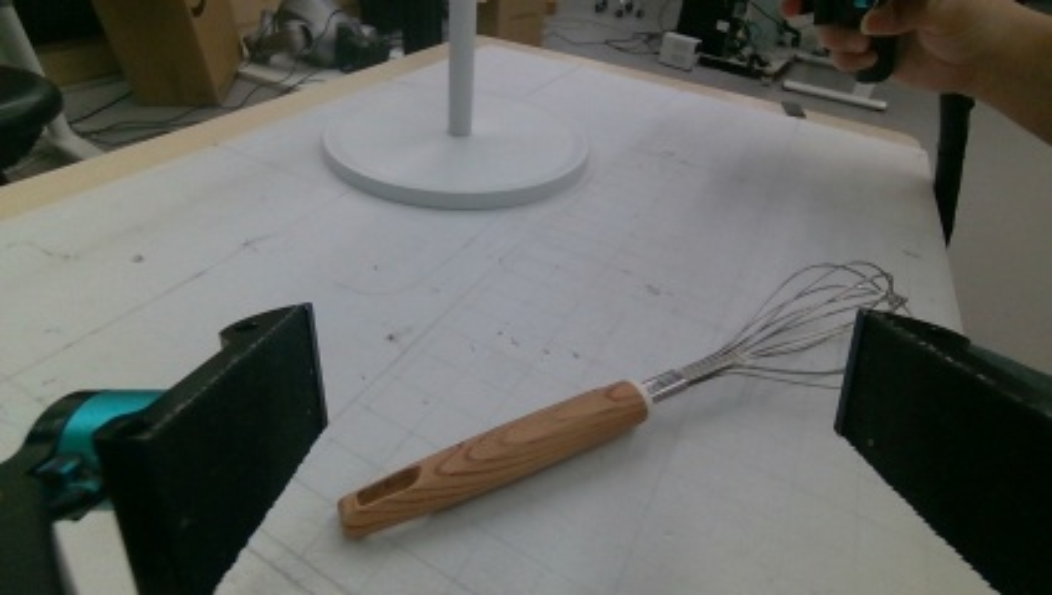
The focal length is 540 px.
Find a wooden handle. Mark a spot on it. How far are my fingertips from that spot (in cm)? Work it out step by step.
Where the fingertips would meet: pixel (572, 333), depth ≈ 11.4 cm
Wooden handle: pixel (571, 427), depth ≈ 20.6 cm
Ahead = object depth - fingertip depth = 20.6 - 11.4 = 9.2 cm
Right of the fingertips ≈ 0.8 cm
Down from the fingertips ≈ 4.2 cm
Distance = √(ahead² + right² + down²) = √(9.2² + 0.8² + 4.2²) = 10.1 cm
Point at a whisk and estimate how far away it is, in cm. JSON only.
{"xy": [810, 311], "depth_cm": 31.0}
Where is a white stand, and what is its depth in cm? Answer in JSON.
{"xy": [494, 154], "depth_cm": 40.8}
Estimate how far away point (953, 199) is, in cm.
46.8
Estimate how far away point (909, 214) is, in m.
0.422
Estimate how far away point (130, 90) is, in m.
2.064
